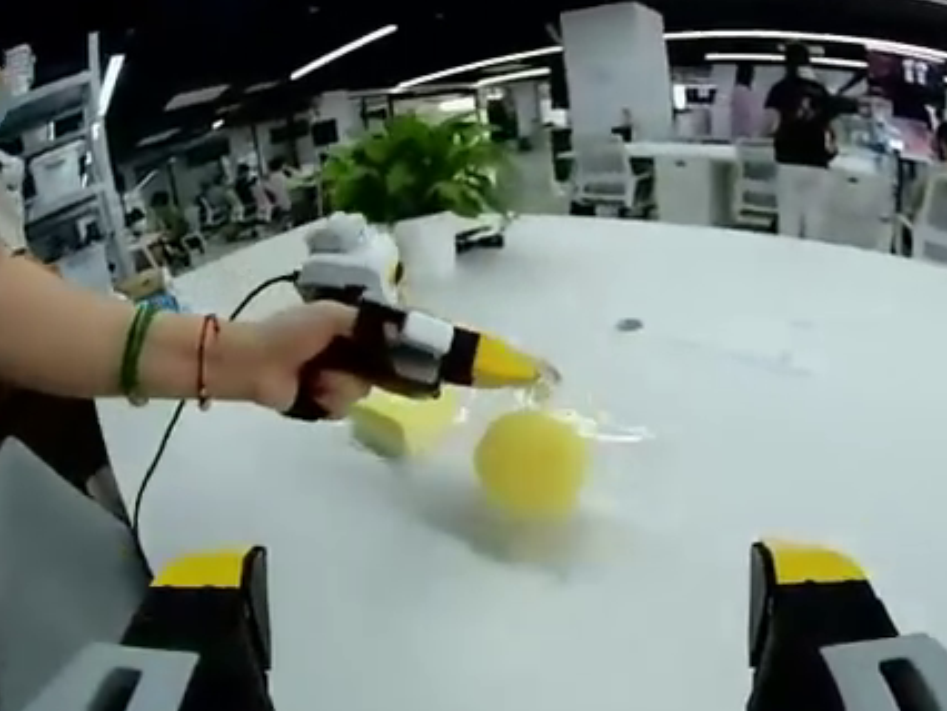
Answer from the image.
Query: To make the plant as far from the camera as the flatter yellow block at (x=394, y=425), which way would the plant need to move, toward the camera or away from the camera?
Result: Toward the camera.
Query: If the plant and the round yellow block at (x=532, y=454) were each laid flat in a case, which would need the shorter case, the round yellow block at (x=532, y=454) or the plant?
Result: The round yellow block.
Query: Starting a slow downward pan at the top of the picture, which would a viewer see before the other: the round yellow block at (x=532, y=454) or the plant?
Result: The plant.
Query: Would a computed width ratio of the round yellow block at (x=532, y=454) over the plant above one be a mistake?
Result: Yes.
